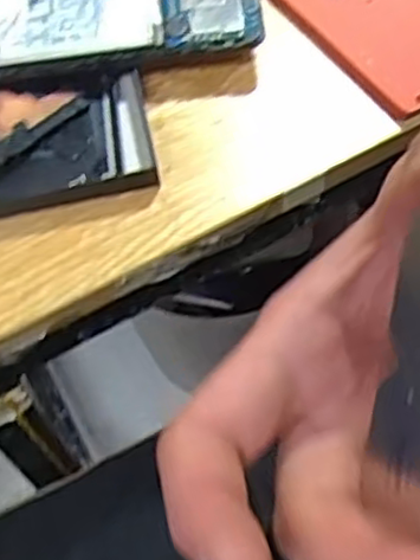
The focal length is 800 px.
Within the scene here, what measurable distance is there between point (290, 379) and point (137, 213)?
19.0 centimetres

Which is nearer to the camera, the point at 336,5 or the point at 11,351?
the point at 11,351

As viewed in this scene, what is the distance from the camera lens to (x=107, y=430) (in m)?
1.17

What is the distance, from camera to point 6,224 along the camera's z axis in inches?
14.58

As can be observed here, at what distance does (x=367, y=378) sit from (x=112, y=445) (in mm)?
1011

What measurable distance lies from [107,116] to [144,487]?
188 mm

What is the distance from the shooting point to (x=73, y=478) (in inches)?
18.89

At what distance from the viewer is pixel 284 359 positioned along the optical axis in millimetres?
197

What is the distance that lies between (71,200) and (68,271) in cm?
3.6

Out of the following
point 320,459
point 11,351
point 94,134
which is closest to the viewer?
point 320,459

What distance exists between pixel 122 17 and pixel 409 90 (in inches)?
5.85

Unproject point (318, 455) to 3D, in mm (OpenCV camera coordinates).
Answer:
(27, 43, 195)

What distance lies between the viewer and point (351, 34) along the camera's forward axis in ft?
1.35

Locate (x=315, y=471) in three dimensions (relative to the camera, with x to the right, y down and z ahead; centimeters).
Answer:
(2.5, 4.6, 19.1)

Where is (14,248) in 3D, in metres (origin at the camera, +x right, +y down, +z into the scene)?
(-0.089, -0.015, 0.365)

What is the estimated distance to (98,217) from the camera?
369 mm

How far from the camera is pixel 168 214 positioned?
1.215 feet

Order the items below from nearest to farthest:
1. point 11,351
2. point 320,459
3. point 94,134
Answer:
point 320,459
point 11,351
point 94,134

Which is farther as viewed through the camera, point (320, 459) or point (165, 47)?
point (165, 47)

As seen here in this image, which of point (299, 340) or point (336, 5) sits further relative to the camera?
point (336, 5)

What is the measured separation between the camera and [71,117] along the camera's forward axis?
39.4cm

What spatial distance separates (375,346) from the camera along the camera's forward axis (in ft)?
0.69

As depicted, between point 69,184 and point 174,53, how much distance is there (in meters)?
0.08
